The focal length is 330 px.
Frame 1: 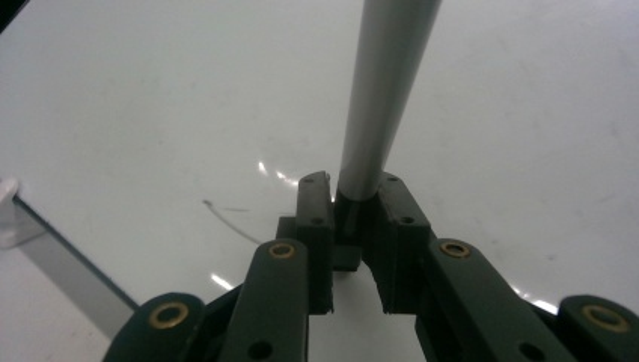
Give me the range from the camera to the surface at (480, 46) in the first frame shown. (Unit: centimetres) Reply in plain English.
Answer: From the lens, the surface at (480, 46) in the first frame shown is about 13.4 centimeters away.
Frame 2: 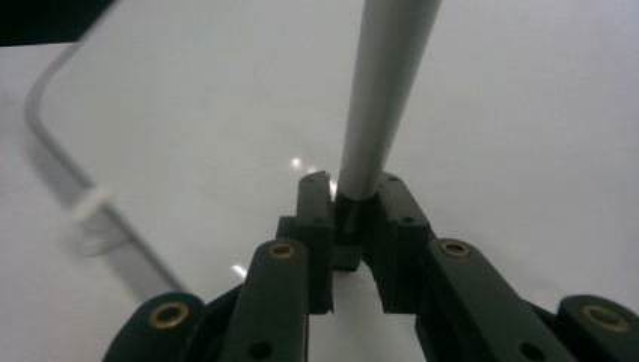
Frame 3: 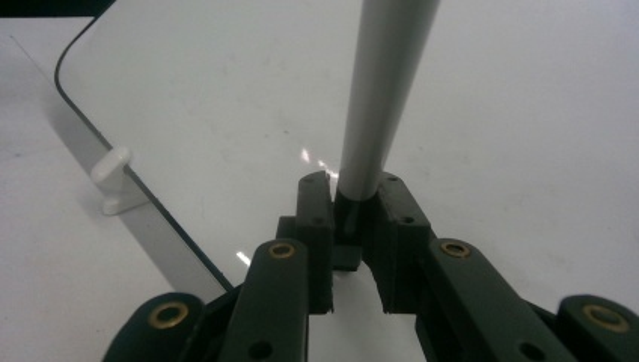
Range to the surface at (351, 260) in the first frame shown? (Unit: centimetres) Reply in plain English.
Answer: The depth of the surface at (351, 260) in the first frame shown is 9.6 centimeters.
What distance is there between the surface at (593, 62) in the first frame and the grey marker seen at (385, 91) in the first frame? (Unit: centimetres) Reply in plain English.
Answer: The 3D distance between the surface at (593, 62) in the first frame and the grey marker seen at (385, 91) in the first frame comes to 11.1 centimeters.
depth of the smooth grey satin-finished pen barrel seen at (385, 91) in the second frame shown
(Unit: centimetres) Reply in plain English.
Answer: The camera sees the smooth grey satin-finished pen barrel seen at (385, 91) in the second frame shown at a depth of 6.1 centimeters.
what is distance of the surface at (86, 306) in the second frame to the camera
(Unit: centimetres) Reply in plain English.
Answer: The surface at (86, 306) in the second frame sits 15.1 centimeters from the camera.
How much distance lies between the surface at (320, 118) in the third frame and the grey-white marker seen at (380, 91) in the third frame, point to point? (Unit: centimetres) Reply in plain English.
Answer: The straight-line distance between the surface at (320, 118) in the third frame and the grey-white marker seen at (380, 91) in the third frame is 8.4 centimeters.
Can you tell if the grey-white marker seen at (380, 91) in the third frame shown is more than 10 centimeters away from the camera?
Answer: no
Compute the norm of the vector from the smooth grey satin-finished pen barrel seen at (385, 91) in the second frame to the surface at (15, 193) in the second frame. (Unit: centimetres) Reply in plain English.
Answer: Straight-line distance, the smooth grey satin-finished pen barrel seen at (385, 91) in the second frame to the surface at (15, 193) in the second frame: 23.8 centimeters.
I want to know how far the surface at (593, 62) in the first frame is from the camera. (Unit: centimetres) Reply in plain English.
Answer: The surface at (593, 62) in the first frame appears at a camera distance of 12.1 centimeters.
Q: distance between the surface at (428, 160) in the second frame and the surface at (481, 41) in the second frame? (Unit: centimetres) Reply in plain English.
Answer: The distance from the surface at (428, 160) in the second frame to the surface at (481, 41) in the second frame is 5.8 centimeters.
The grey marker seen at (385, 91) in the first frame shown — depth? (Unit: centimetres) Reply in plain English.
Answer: Looking through the camera, the grey marker seen at (385, 91) in the first frame shown is about 6.1 centimeters away.
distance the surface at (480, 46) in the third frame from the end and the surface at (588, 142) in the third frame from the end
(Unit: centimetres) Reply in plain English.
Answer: The direct distance between the surface at (480, 46) in the third frame from the end and the surface at (588, 142) in the third frame from the end works out to 5.5 centimeters.
